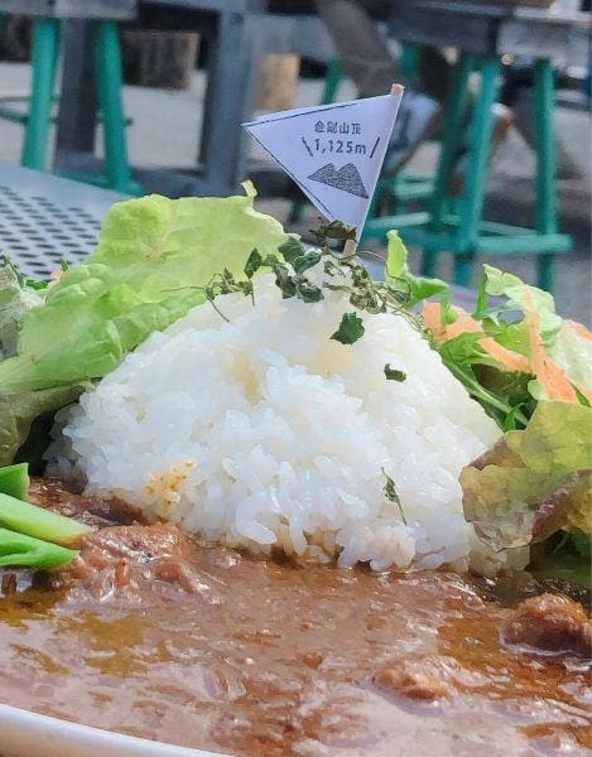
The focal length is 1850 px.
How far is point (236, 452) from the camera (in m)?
0.486
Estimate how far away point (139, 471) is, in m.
0.487
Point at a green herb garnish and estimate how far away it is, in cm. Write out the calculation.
Pixel: (393, 494)
Opposite edges: (381, 468), (406, 524)
Size in the image = sqrt((406 - 381)**2 + (524 - 468)**2) = 61 px
Physical size ~ 1.6 cm
Depth = focal length * physical size / size in the image = 1850 * 1.6 / 61 = 48.5 cm
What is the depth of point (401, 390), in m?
0.502
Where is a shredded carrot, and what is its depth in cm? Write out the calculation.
Pixel: (448, 328)
Opposite edges: (422, 314), (481, 330)
Size in the image = sqrt((481 - 422)**2 + (330 - 314)**2) = 61 px
Physical size ~ 1.9 cm
Depth = focal length * physical size / size in the image = 1850 * 1.9 / 61 = 57.6 cm
